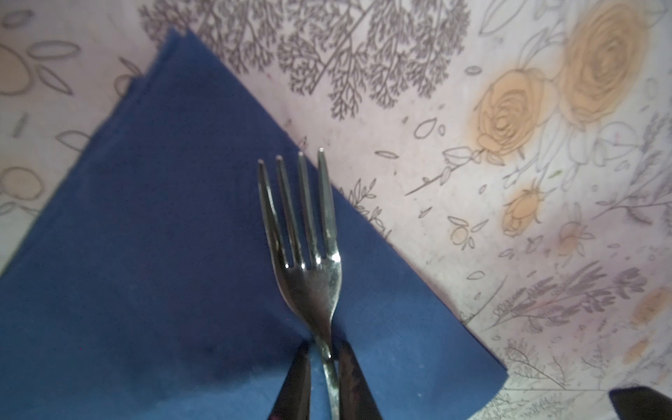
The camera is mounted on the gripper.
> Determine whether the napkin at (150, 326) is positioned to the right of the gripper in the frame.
no
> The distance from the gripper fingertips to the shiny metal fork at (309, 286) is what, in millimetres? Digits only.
32
